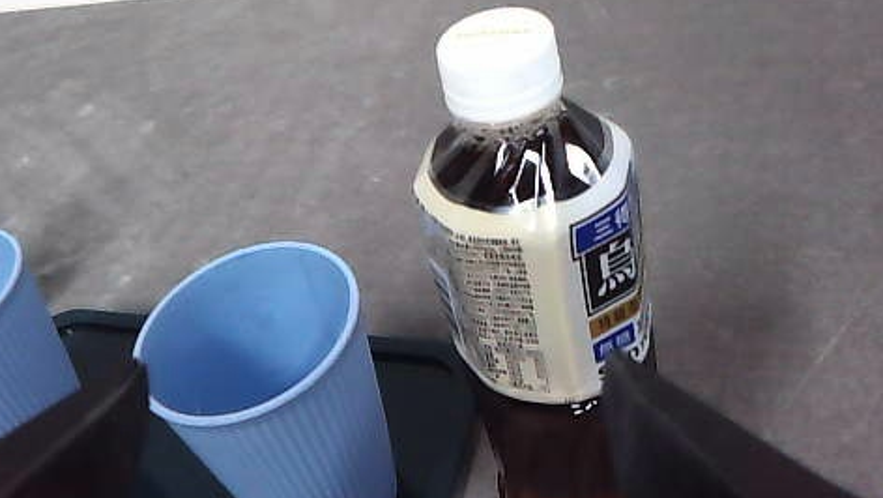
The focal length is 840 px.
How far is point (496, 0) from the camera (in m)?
0.657
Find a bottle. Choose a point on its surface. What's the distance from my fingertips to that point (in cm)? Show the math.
Where the fingertips would meet: pixel (380, 383), depth ≈ 12.3 cm
Bottle: pixel (528, 184), depth ≈ 21.2 cm
Forward = object depth - fingertip depth = 21.2 - 12.3 = 8.9 cm
Right of the fingertips ≈ 3.8 cm
Down from the fingertips ≈ -2.9 cm
Distance = sqrt(forward^2 + right^2 + down^2) = sqrt(8.9^2 + 3.8^2 + (-2.9)^2) = 10.1 cm
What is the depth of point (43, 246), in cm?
55.0
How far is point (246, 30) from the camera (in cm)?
72.4
